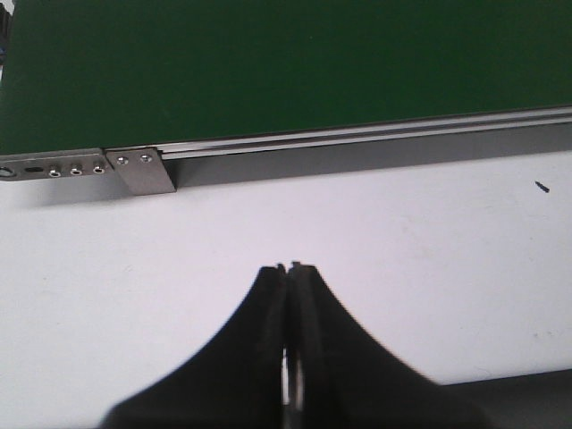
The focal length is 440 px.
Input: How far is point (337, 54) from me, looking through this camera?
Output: Its depth is about 33.3 cm.
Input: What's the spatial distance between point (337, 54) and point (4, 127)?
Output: Approximately 24.0 cm.
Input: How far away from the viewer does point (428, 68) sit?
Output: About 32.9 cm from the camera.
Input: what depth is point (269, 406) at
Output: It's about 6.8 cm away.
